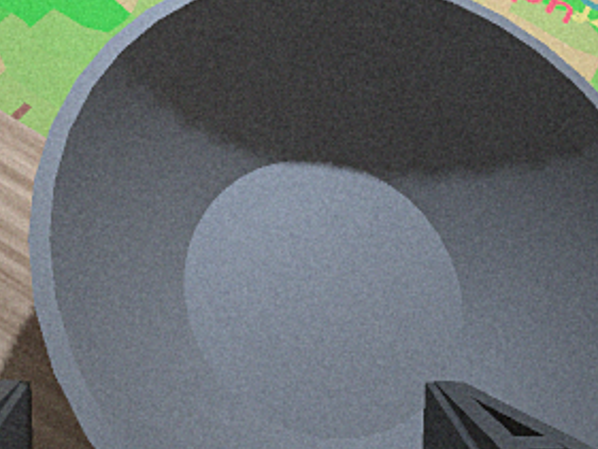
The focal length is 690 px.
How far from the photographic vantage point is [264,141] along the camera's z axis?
0.151 metres

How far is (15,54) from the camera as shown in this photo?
0.154 m

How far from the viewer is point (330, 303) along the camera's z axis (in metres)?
0.143

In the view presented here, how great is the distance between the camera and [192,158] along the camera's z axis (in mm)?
141

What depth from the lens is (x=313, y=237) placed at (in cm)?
14.8

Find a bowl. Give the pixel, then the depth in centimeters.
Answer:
(347, 262), 14.8 centimeters

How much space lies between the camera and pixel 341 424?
134mm

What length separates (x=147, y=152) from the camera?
131 millimetres

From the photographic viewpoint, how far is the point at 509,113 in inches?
5.83
